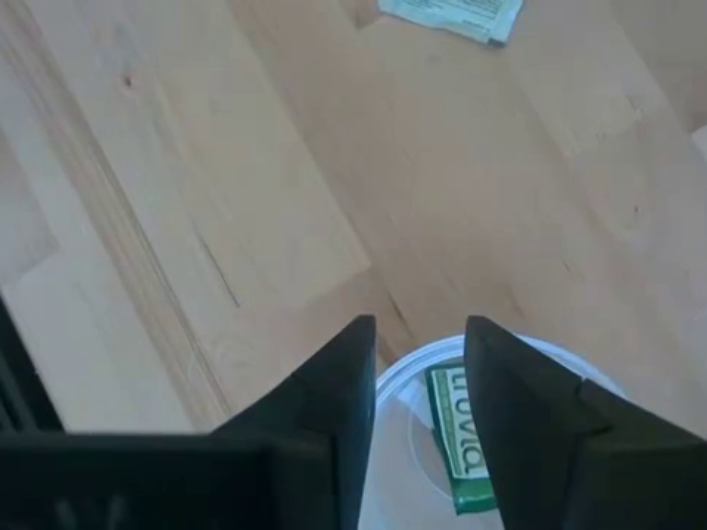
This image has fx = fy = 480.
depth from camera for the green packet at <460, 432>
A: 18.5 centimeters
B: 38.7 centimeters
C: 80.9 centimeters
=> A
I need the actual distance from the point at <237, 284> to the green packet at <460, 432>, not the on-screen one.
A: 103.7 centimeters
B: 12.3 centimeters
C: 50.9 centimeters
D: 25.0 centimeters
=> B
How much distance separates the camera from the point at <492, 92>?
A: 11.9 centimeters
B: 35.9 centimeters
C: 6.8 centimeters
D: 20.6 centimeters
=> D
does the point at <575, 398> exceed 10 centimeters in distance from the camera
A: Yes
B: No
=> B
